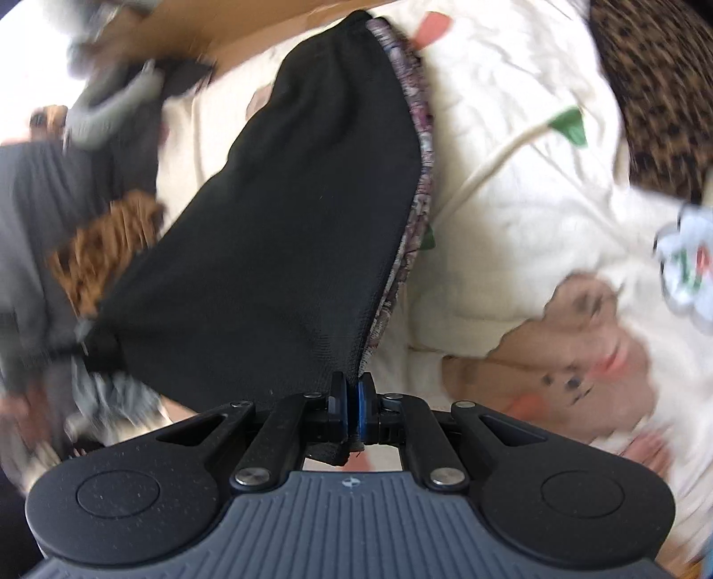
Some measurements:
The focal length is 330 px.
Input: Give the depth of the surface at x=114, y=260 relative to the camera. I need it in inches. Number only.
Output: 21.9
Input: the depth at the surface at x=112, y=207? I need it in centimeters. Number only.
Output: 59.2
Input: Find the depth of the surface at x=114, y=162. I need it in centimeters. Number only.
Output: 55.3
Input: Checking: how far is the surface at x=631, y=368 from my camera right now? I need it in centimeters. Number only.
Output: 22.0
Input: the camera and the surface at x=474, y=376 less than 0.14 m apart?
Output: no
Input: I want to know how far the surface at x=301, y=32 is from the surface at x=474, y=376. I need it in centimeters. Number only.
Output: 63.1
